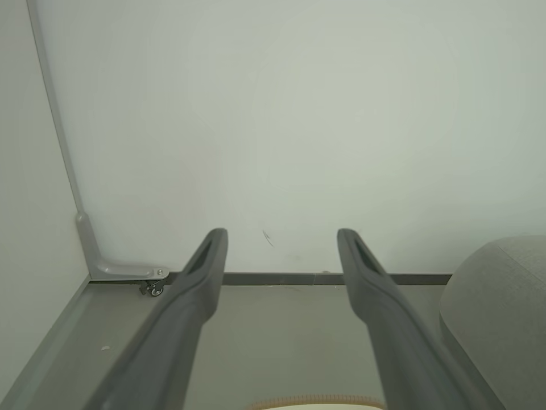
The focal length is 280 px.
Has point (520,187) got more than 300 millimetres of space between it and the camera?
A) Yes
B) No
A) Yes
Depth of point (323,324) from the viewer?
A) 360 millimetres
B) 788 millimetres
B) 788 millimetres
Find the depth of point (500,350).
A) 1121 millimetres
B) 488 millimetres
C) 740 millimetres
B) 488 millimetres
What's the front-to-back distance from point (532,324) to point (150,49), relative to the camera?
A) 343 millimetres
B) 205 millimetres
B) 205 millimetres
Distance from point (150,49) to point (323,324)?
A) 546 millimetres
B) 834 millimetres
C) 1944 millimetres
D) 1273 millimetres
B) 834 millimetres
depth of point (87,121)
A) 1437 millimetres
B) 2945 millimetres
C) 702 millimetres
C) 702 millimetres
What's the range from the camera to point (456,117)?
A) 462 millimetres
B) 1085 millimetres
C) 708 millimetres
C) 708 millimetres
